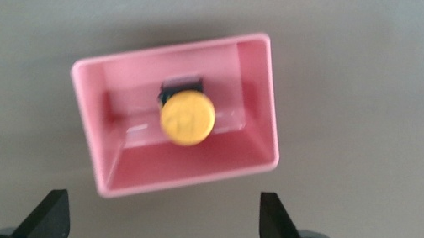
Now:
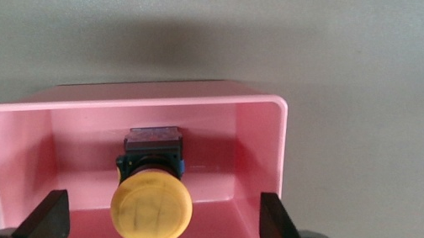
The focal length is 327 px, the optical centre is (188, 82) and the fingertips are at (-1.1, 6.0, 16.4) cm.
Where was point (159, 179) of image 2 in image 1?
[190, 95]
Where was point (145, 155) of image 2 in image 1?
[177, 89]
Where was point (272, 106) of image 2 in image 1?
[260, 41]
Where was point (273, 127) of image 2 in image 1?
[263, 58]
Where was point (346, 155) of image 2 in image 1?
[327, 85]
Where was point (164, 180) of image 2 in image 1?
[194, 95]
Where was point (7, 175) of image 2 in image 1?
[91, 109]
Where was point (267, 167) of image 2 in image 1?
[262, 89]
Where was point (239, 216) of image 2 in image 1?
[250, 136]
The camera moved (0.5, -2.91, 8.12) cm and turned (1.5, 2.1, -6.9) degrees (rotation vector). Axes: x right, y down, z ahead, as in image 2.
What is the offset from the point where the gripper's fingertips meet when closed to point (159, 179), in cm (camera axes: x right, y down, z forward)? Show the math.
Same point in image 1: (190, 95)
Lens distortion: small
Without the rotation = (190, 95) rotated by (-1.5, -2.1, 6.9) degrees = (176, 103)
Disparity in y = 103 - 179 = -76 px
Pixels from centre = 103 - 82 = 21 px
Depth = (focal length * move down - pixels from centre * move ahead) / disparity = (327 * (-2.91) - 21 * 8.12) / (-76) = (-951.57 - 170.52) / (-76) = -1122.09 / (-76) = 14.8 cm
Right of the camera = (x - centre x) * depth / focal length = (159 - 188) * 14.8 / 327 = -1.3 cm
Down from the camera = (y - centre y) * depth / focal length = (179 - 82) * 14.8 / 327 = 4.4 cm
Offset = (right, down, depth) - fingertips = (-1.3, 4.4, 14.8) - (-1.1, 6.0, 16.4) = (-0.2, -1.6, -1.6) cm
Between the fingers? maybe
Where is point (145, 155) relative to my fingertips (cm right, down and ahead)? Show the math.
Same point in image 1: (177, 89)
Lens distortion: small
Without the rotation = (177, 89) rotated by (-1.5, -2.1, 6.9) degrees = (164, 95)
Disparity in y = 95 - 155 = -60 px
Pixels from centre = 95 - 82 = 13 px
Depth = (focal length * move down - pixels from centre * move ahead) / disparity = (327 * (-2.91) - 13 * 8.12) / (-60) = (-951.57 - 105.56) / (-60) = -1057.13 / (-60) = 17.6 cm
Right of the camera = (x - centre x) * depth / focal length = (145 - 188) * 17.6 / 327 = -2.3 cm
Down from the camera = (y - centre y) * depth / focal length = (155 - 82) * 17.6 / 327 = 3.9 cm
Offset = (right, down, depth) - fingertips = (-2.3, 3.9, 17.6) - (-1.1, 6.0, 16.4) = (-1.2, -2.1, 1.2) cm
Between the fingers? no
